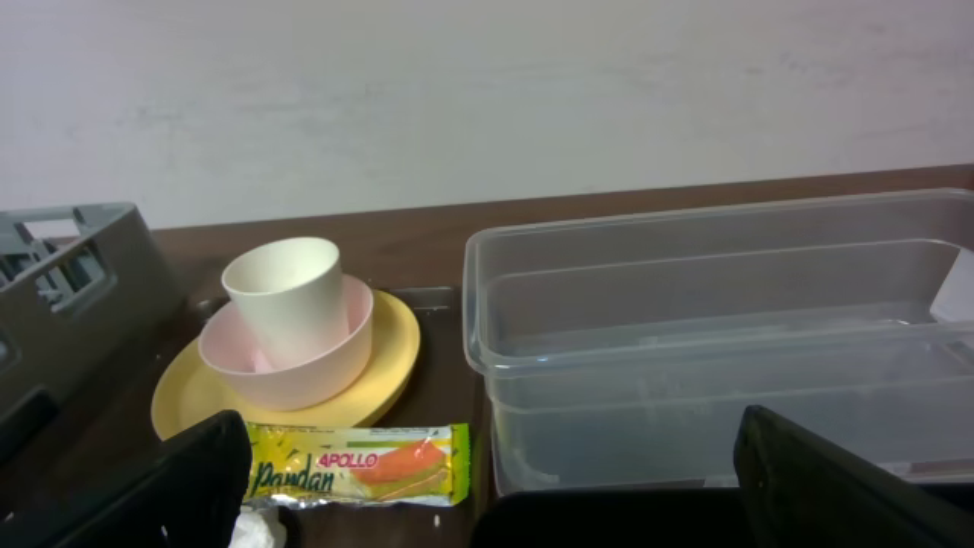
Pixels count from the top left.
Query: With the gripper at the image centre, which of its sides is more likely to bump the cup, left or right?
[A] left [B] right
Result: [A] left
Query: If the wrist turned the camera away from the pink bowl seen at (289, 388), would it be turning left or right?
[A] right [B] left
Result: [A] right
